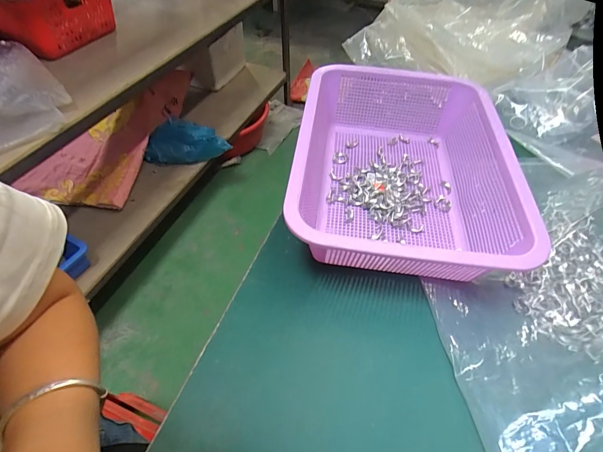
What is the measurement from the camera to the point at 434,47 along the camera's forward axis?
544mm

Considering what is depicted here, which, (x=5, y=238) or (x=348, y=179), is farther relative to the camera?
(x=348, y=179)

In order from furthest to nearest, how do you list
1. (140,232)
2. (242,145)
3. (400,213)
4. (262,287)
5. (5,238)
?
(242,145)
(140,232)
(400,213)
(262,287)
(5,238)

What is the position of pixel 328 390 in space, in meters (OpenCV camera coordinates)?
(0.022, 0.133, 0.276)

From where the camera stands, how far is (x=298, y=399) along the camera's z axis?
0.269 metres

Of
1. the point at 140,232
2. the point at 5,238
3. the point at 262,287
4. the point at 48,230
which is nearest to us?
the point at 5,238

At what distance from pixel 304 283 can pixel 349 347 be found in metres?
0.073

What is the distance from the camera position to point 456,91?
1.428 ft

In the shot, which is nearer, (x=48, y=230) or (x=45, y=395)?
(x=45, y=395)

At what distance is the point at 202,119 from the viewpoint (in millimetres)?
1250

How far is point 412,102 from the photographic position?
457 mm

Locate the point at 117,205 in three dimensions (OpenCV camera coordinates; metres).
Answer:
(-0.560, -0.061, 1.035)

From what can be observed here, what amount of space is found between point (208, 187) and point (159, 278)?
39.5 cm

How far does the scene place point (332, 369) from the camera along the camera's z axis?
0.938 feet

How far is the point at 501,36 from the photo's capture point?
2.106ft

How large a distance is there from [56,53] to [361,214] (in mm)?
959

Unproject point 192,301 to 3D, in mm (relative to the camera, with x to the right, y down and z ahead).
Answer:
(-355, 247, 1107)

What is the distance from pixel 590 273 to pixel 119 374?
3.483ft

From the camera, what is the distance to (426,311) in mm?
322

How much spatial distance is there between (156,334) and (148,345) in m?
0.038

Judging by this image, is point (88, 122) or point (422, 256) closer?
point (422, 256)

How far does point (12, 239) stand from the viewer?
22.8 cm

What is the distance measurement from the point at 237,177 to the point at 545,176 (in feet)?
3.674
